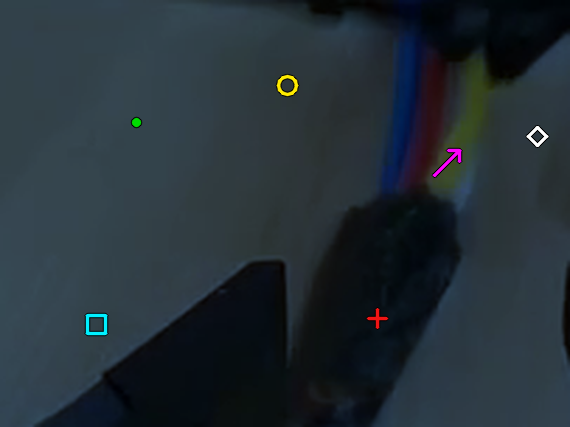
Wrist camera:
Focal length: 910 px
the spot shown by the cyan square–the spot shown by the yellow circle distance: 6.1 cm
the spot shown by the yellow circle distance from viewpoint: 17.0 cm
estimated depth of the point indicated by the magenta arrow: 17.0 cm
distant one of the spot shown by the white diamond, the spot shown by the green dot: The spot shown by the white diamond
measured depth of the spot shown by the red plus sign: 13.5 cm
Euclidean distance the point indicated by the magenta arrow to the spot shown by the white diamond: 3.5 cm
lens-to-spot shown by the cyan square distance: 13.3 cm
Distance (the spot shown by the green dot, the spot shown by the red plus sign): 5.2 cm
